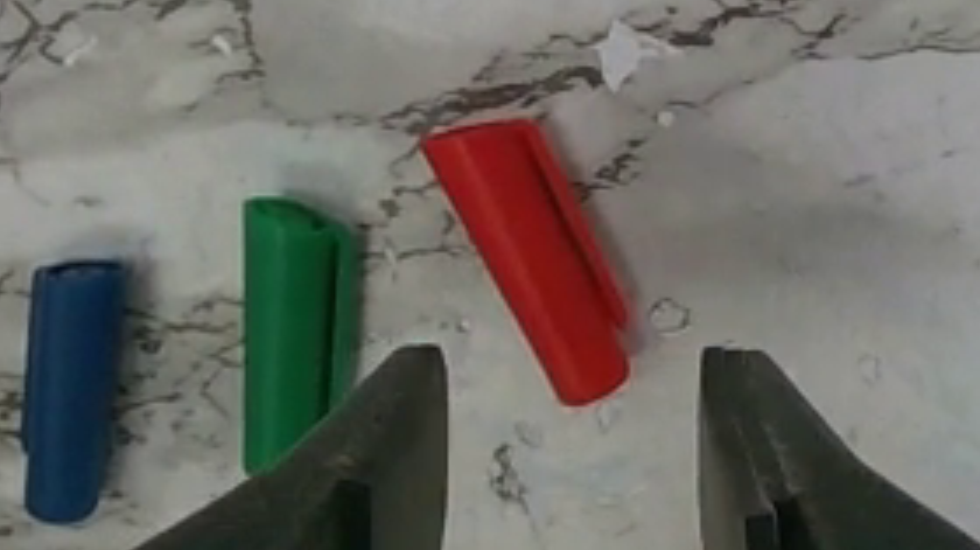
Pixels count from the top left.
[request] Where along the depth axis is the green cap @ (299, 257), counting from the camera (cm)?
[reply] 18.7 cm
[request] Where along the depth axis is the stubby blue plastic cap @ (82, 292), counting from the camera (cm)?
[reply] 19.4 cm
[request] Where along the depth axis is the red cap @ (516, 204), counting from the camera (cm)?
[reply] 18.0 cm
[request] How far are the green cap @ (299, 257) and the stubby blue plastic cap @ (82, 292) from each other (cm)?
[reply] 3.4 cm
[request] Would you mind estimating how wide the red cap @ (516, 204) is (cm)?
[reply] 1.4 cm
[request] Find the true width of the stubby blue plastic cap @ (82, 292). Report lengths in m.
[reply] 0.012 m
